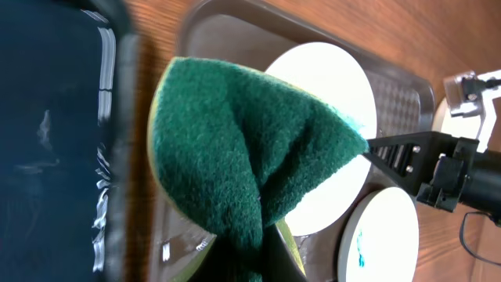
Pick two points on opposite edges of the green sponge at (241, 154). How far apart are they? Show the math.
True size ≈ 5.8 cm
Edges: (160, 84), (297, 202)
Apparent size = √((297 - 160)² + (202 - 84)²) = 181 px
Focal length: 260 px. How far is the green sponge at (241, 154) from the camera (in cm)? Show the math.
Depth = focal length × true size / apparent size = 260 × 5.8 / 181 = 8.3 cm
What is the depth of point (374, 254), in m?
0.357
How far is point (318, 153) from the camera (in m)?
0.082
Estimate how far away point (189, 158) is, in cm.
7.8
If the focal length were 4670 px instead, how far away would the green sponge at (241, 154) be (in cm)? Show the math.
Depth = focal length × true size / apparent size = 4670 × 5.8 / 181 = 149.6 cm
